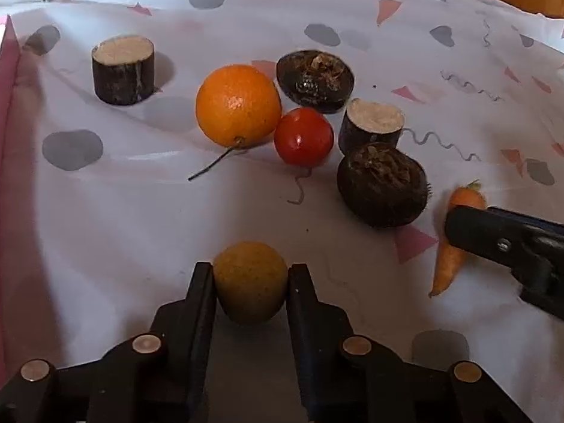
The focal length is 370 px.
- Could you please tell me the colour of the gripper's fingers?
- Black
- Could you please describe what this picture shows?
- A gripper holds a small round fruit above a patterned cloth, with other fruits, vegetables and short bark-sided pieces lying around it.
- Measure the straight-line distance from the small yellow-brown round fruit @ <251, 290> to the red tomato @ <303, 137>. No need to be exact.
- ~3 inches
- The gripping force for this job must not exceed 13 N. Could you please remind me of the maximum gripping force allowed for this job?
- 13 N
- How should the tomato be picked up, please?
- Gently, to avoid squashing it
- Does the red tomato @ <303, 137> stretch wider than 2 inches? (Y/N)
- N
